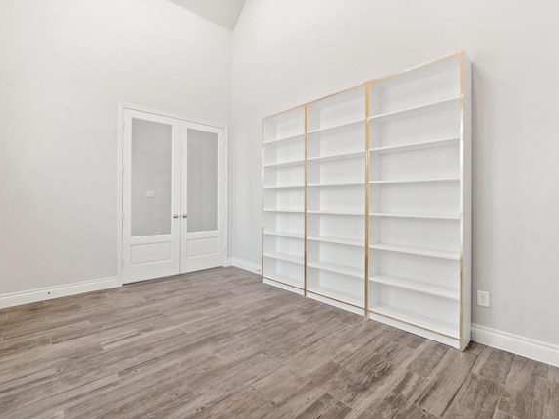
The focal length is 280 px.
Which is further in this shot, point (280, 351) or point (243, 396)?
point (280, 351)

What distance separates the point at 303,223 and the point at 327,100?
1559 mm

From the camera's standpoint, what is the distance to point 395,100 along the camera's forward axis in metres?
2.77

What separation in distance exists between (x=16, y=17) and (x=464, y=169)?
4.79 metres

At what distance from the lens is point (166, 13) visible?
13.9ft

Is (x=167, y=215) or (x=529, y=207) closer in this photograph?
(x=529, y=207)

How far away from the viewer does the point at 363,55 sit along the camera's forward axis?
10.1ft

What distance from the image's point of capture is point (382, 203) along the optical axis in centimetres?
289

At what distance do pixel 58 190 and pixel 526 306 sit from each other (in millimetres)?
4751

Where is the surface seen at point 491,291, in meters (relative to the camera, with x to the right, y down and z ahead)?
(1.68, 0.65, 2.25)

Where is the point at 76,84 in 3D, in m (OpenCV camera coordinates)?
(-2.54, -1.56, 3.43)

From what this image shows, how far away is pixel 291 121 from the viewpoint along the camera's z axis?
3.92m

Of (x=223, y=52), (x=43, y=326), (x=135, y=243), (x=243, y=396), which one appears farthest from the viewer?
(x=223, y=52)

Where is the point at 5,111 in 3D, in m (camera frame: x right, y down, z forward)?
(-3.00, -1.07, 2.98)

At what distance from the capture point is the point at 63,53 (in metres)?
3.34

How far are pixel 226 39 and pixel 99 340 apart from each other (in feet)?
16.2

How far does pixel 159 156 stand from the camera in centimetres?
415

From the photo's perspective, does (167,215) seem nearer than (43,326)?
No

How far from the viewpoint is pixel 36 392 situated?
1.64m

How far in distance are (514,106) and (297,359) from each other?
248cm

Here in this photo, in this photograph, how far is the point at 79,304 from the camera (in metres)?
3.07

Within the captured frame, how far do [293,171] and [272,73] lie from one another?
159 cm

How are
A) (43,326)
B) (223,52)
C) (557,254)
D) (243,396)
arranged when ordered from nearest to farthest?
(243,396) → (557,254) → (43,326) → (223,52)
